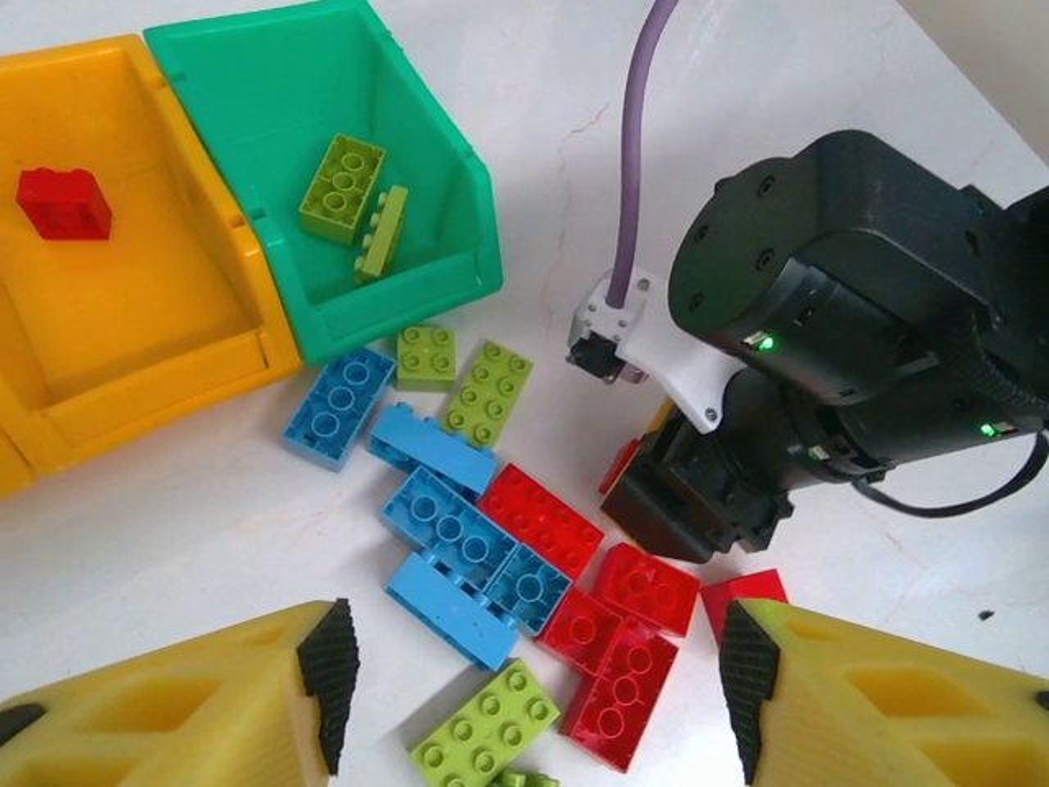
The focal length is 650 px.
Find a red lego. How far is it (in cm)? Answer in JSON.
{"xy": [63, 204], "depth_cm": 32.3}
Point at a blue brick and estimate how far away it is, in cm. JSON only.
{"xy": [322, 433], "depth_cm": 32.6}
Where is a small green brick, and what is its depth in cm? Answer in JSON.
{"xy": [476, 745], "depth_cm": 28.4}
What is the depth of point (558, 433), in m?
0.376
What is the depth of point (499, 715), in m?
0.291
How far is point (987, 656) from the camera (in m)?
0.390
